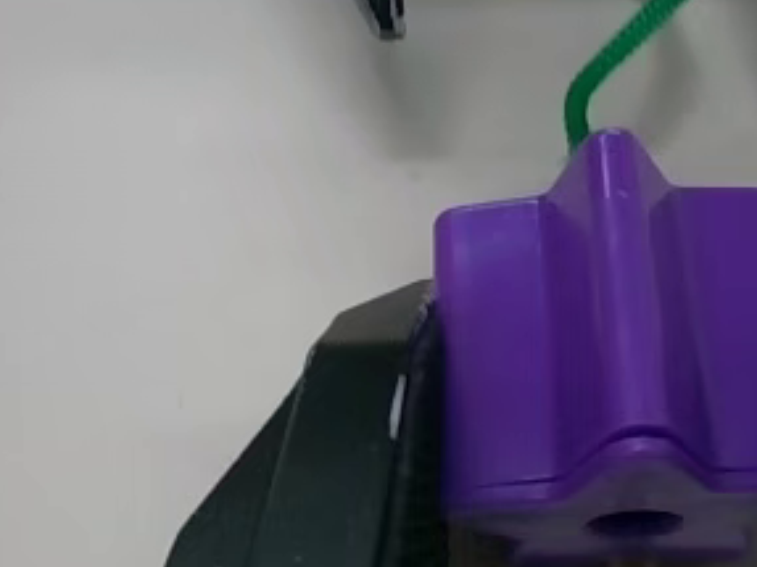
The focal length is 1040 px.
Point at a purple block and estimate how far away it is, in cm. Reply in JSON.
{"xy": [629, 373], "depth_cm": 7.3}
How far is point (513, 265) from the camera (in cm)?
8.7
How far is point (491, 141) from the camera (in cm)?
11.9
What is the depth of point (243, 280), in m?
0.108
